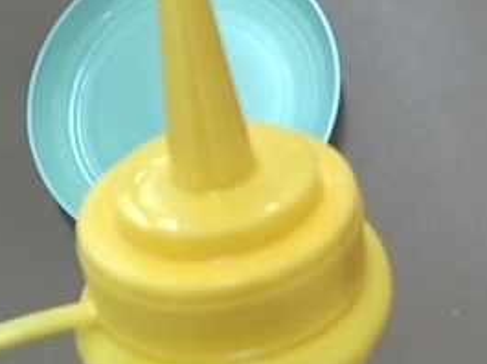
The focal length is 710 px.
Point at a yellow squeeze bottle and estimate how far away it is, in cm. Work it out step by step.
Pixel: (239, 291)
Edges: (78, 241), (378, 334)
Apparent size = sqrt((378 - 78)^2 + (334 - 241)^2) = 314 px
Real size ≈ 4.3 cm
Depth = focal length * real size / apparent size = 710 * 4.3 / 314 = 9.7 cm
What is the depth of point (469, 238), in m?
0.412
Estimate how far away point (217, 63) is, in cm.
9.0
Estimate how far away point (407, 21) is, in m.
0.453
